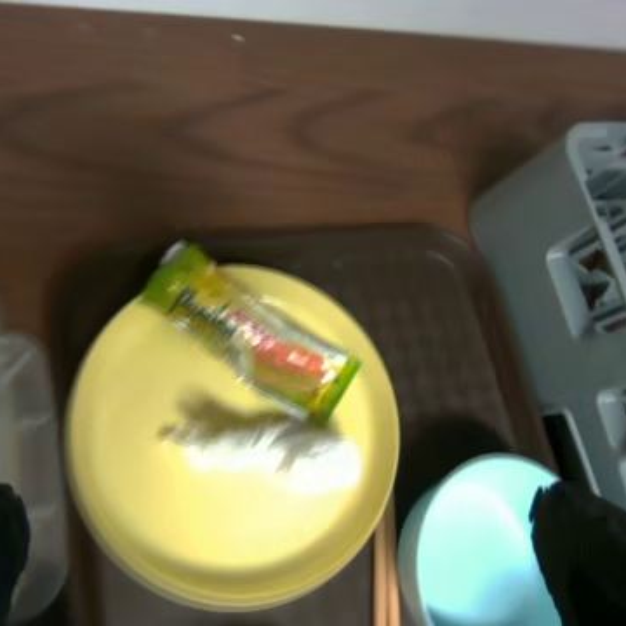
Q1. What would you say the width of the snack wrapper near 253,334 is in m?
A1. Around 0.042 m

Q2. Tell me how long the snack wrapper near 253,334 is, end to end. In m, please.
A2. Around 0.132 m

